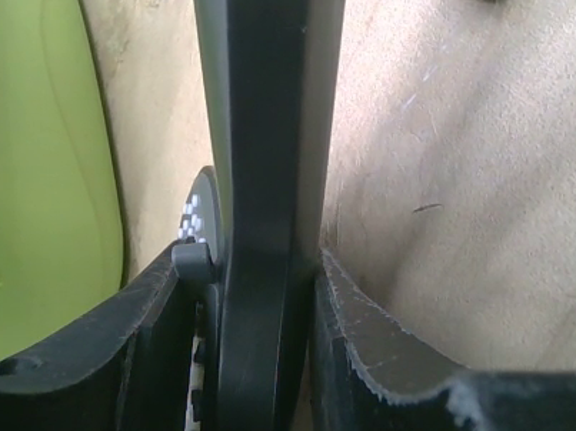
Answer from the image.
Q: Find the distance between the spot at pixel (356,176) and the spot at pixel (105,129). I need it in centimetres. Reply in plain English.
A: The Euclidean distance from the spot at pixel (356,176) to the spot at pixel (105,129) measures 19.3 cm.
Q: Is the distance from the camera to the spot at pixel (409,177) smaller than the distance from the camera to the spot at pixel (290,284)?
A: nope
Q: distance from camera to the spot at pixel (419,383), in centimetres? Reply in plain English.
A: The z-distance from the camera to the spot at pixel (419,383) is 6.9 cm.
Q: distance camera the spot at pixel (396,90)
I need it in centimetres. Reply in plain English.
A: The spot at pixel (396,90) has a depth from the camera of 16.1 cm.
